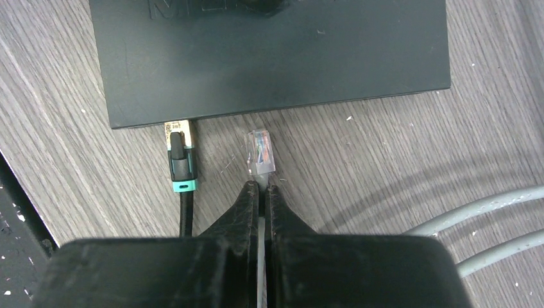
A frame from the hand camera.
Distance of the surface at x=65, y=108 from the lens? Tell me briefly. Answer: Estimated at 14 cm.
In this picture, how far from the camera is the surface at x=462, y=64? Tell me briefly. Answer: Its depth is about 16 cm.
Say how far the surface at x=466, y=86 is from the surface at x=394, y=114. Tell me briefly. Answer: ~5 cm
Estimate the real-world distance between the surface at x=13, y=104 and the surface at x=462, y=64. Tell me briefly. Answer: Estimated: 24 cm.
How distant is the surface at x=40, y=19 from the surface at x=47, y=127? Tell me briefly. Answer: Estimated: 5 cm.
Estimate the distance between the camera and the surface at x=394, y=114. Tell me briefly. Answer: Roughly 16 cm from the viewpoint.
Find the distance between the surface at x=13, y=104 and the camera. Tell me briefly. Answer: 14 cm.
